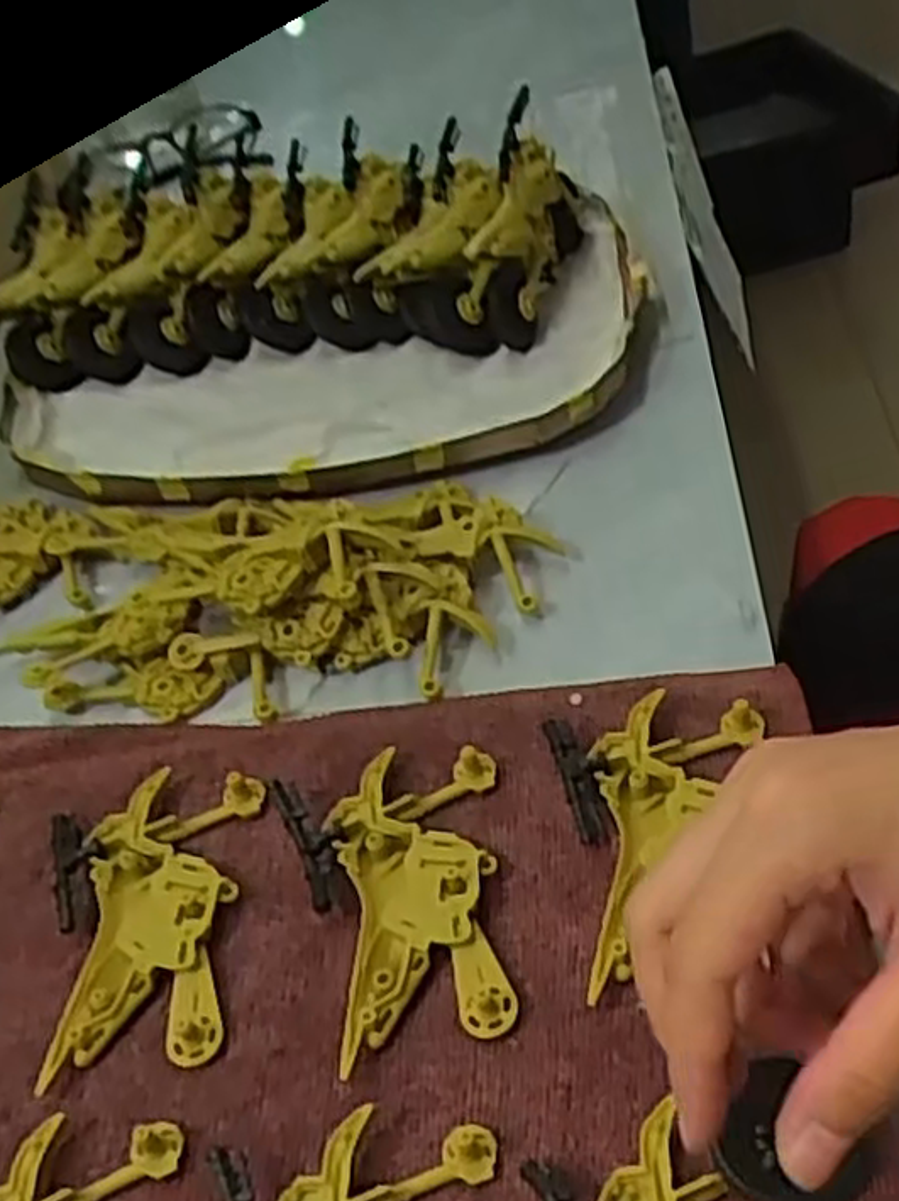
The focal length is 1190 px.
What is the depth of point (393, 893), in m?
0.350
